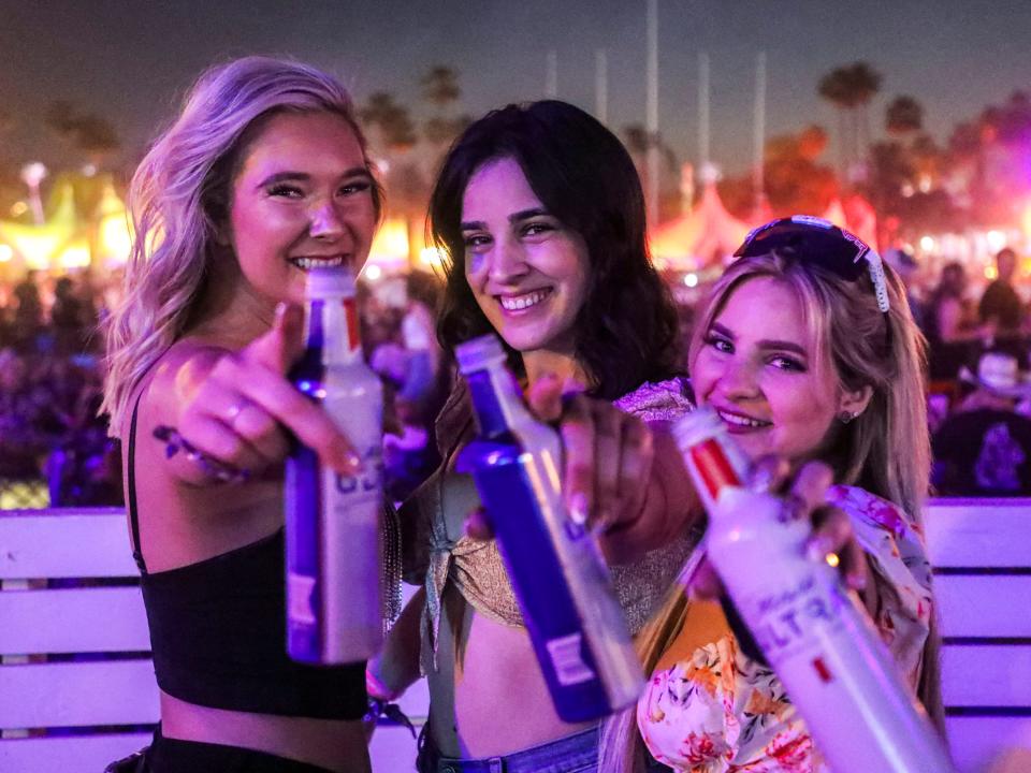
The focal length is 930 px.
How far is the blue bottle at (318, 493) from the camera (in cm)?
87.0
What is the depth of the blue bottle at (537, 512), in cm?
82.3
